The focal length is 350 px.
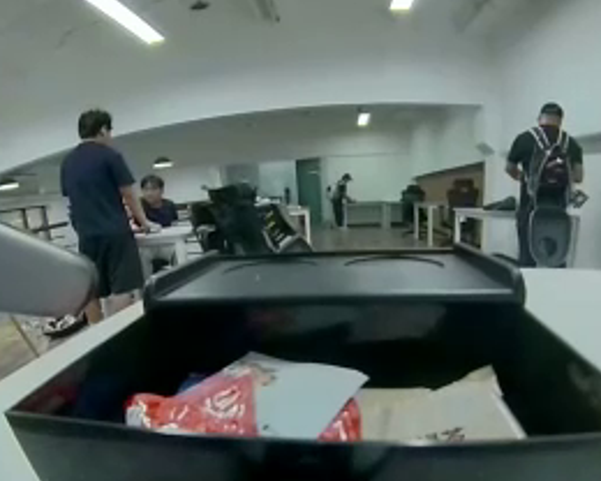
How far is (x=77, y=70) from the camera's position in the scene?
14.123 feet

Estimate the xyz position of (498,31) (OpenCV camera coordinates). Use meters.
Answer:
(2.381, -2.714, 3.920)

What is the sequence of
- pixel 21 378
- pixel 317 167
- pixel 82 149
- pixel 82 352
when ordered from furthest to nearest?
pixel 317 167 > pixel 82 149 > pixel 82 352 > pixel 21 378

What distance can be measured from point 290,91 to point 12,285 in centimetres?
484.1

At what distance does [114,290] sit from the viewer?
7.101ft

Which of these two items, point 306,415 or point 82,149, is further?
point 82,149

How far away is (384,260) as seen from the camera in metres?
0.309

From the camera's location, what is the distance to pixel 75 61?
4.265m

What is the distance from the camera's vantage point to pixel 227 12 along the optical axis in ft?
13.844

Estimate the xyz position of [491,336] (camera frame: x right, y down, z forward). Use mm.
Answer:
(113, 52, 185)

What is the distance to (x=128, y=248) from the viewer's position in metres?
2.220

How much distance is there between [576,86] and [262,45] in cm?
349.9

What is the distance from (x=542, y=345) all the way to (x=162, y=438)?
182mm

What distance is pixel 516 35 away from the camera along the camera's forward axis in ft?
11.588

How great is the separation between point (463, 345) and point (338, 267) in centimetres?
12.4

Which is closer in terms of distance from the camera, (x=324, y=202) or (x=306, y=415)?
(x=306, y=415)

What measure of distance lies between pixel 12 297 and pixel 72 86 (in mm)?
5668

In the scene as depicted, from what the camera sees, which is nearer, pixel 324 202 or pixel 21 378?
pixel 21 378

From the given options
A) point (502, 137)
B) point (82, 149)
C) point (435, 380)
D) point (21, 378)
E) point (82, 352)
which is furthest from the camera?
point (502, 137)

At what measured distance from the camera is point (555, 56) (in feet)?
9.556

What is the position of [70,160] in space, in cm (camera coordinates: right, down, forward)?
(-147.5, -57.9, 209.4)

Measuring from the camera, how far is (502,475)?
0.089 meters

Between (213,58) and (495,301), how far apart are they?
4998 millimetres
